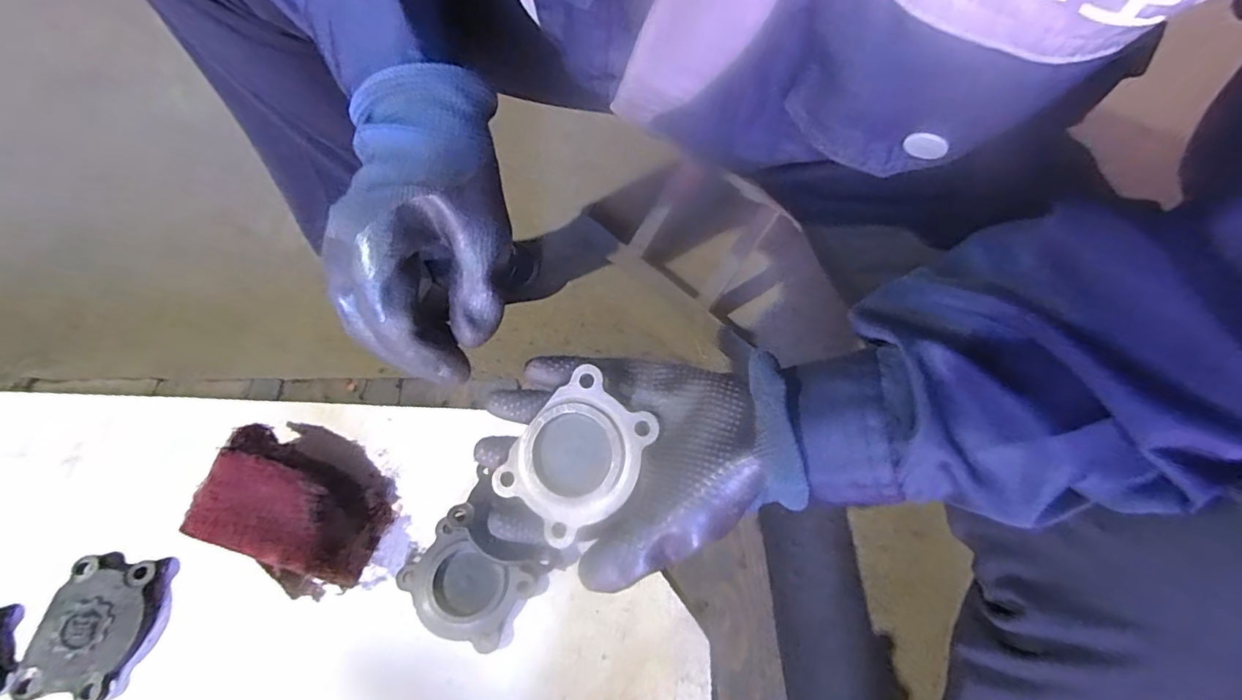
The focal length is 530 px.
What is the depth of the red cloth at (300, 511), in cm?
37.7
